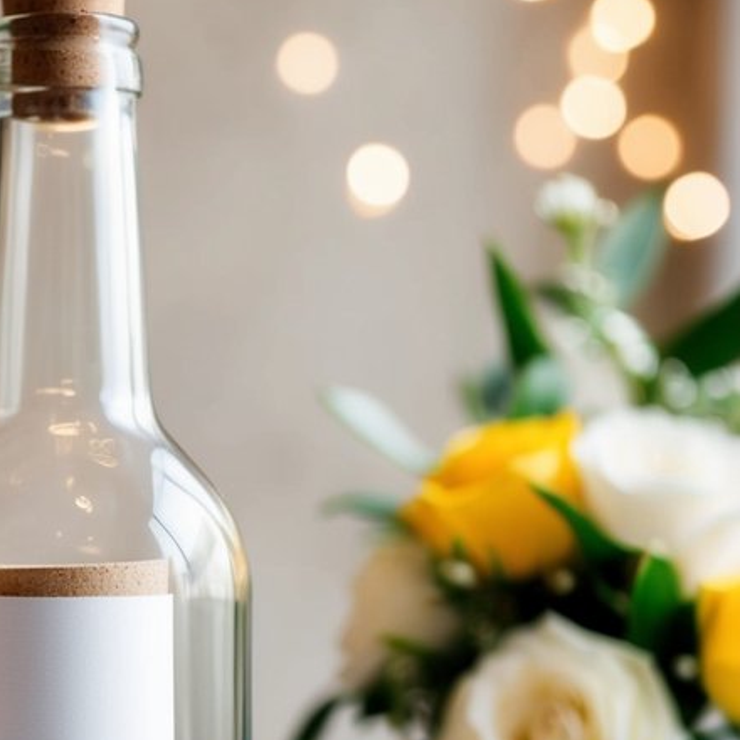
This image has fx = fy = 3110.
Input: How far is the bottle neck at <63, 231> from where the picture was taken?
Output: 61.0 centimetres.
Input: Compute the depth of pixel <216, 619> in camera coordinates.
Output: 62.7 centimetres.
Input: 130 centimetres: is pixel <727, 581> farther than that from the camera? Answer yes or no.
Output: No.
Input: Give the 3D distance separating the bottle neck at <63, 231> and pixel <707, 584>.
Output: 19.4 centimetres.
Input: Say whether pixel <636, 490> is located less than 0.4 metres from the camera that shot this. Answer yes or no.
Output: No.
